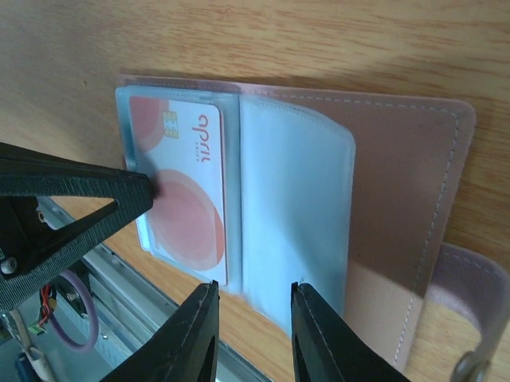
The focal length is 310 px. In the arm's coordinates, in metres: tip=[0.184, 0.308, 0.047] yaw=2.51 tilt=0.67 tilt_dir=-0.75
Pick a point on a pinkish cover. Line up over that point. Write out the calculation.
Pinkish cover: pixel (406, 183)
Going straight down, the gripper lands at: (298, 261)
Gap right in the image ~ 0.029 m
Gap up in the image ~ 0.033 m
Image right, in the arm's axes = (cos(yaw), sin(yaw)) = (cos(2.51), sin(2.51)) = (-0.807, 0.590)
Image up, in the arm's axes = (-sin(yaw), cos(yaw)) = (-0.590, -0.807)
Move = gap right * image right + gap up * image up = 0.029 * (-0.807, 0.590) + 0.033 * (-0.590, -0.807) = (-0.043, -0.010) m
New position = tip + move = (0.184, 0.308) + (-0.043, -0.010) = (0.141, 0.298) m
Distance to move = sqrt((-0.043)**2 + (-0.010)**2) = 0.044 m
Lined up already (within 0.02 m)? 0.044 >= 0.02, so no
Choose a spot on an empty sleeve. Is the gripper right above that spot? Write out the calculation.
Empty sleeve: pixel (295, 199)
Going straight down, the gripper lands at: (298, 261)
Gap right in the image ~ -0.004 m
Gap up in the image ~ 0.023 m
Image right, in the arm's axes = (cos(yaw), sin(yaw)) = (cos(2.51), sin(2.51)) = (-0.807, 0.590)
Image up, in the arm's axes = (-sin(yaw), cos(yaw)) = (-0.590, -0.807)
Move = gap right * image right + gap up * image up = -0.004 * (-0.807, 0.590) + 0.023 * (-0.590, -0.807) = (-0.010, -0.021) m
New position = tip + move = (0.184, 0.308) + (-0.010, -0.021) = (0.174, 0.287) m
Distance to move = sqrt((-0.010)**2 + (-0.021)**2) = 0.023 m
Lined up (within 0.02 m)? 0.023 >= 0.02, so no
